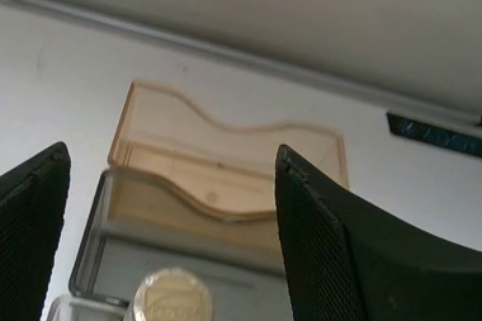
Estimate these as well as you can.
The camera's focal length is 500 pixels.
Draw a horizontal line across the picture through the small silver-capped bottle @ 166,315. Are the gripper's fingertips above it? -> Yes.
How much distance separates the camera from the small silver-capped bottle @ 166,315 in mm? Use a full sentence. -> The depth of the small silver-capped bottle @ 166,315 is 159 millimetres.
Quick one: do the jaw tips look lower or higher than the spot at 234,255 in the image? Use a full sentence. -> The jaw tips are higher in the image.
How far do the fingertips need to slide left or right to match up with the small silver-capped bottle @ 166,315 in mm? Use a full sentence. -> The lateral offset of the small silver-capped bottle @ 166,315 from the gripper fingertips is 1 millimetre to the left.
